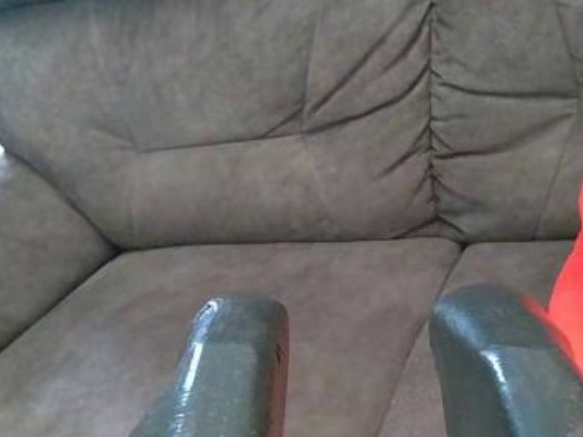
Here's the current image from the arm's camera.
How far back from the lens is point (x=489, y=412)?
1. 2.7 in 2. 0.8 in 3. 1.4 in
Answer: 1
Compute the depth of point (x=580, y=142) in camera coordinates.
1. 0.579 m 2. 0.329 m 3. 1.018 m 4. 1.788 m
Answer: 1
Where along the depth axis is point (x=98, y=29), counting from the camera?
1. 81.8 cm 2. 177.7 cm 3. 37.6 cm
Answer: 1
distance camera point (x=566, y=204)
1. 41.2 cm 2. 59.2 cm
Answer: 2
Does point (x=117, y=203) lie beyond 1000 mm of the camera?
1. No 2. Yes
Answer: 1
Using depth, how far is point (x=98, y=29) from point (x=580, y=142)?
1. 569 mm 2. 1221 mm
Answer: 1
